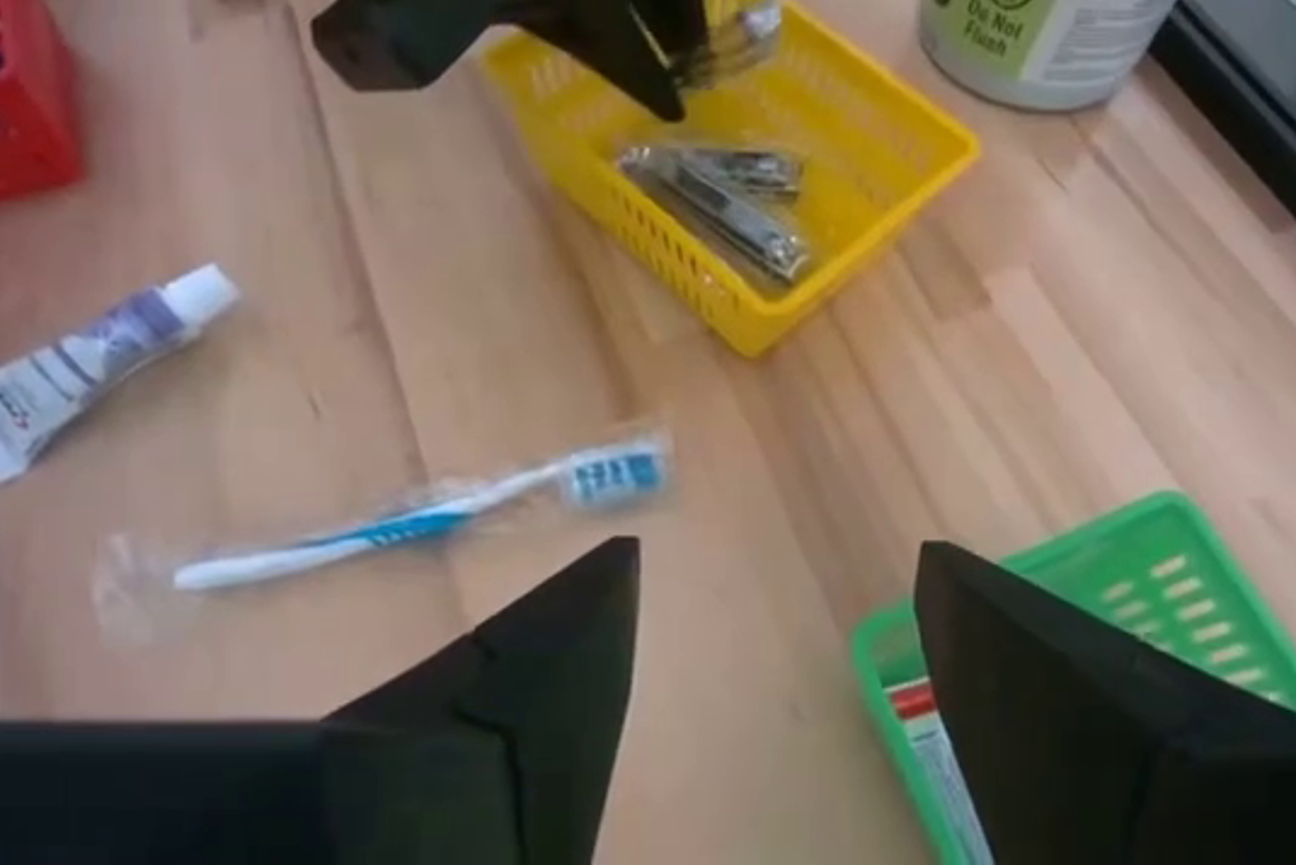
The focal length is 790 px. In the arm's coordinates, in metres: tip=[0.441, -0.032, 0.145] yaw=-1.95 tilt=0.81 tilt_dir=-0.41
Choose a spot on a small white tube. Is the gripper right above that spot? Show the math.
Small white tube: pixel (18, 403)
Where the gripper would land: (737, 706)
Error right in the picture ~ -0.240 m
Error up in the picture ~ 0.092 m
Picture right, in the arm's axes = (cos(yaw), sin(yaw)) = (cos(-1.95), sin(-1.95)) = (-0.370, -0.929)
Picture up, in the arm's axes = (-sin(yaw), cos(yaw)) = (0.929, -0.370)
Move = error right * picture right + error up * picture up = -0.240 * (-0.370, -0.929) + 0.092 * (0.929, -0.370) = (0.174, 0.189) m
Target = tip + move = (0.441, -0.032) + (0.174, 0.189) = (0.615, 0.157) m
Length of the move = sqrt(0.174**2 + 0.189**2) = 0.257 m
Lined up (within 0.02 m)? 0.257 >= 0.02, so no
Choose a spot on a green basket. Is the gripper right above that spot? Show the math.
Green basket: pixel (1144, 570)
Where the gripper would land: (737, 706)
Error right in the picture ~ 0.122 m
Error up in the picture ~ 0.036 m
Picture right, in the arm's axes = (cos(yaw), sin(yaw)) = (cos(-1.95), sin(-1.95)) = (-0.370, -0.929)
Picture up, in the arm's axes = (-sin(yaw), cos(yaw)) = (0.929, -0.370)
Move = error right * picture right + error up * picture up = 0.122 * (-0.370, -0.929) + 0.036 * (0.929, -0.370) = (-0.012, -0.127) m
Target = tip + move = (0.441, -0.032) + (-0.012, -0.127) = (0.429, -0.159) m
Length of the move = sqrt((-0.012)**2 + (-0.127)**2) = 0.128 m
Lined up (within 0.02 m)? 0.128 >= 0.02, so no
